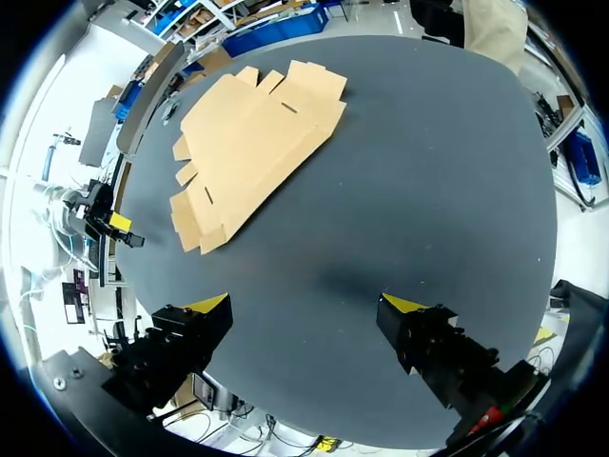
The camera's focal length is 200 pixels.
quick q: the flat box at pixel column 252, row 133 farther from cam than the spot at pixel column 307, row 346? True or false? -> True.
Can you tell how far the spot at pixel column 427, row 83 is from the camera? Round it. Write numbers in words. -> Nineteen centimetres.
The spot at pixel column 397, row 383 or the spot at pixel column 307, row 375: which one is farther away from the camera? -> The spot at pixel column 307, row 375.
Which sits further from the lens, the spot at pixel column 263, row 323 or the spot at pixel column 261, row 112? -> The spot at pixel column 261, row 112.
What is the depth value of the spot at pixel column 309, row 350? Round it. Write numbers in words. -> Twenty-one centimetres.
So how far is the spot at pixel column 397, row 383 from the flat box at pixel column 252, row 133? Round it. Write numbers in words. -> Forty-one centimetres.
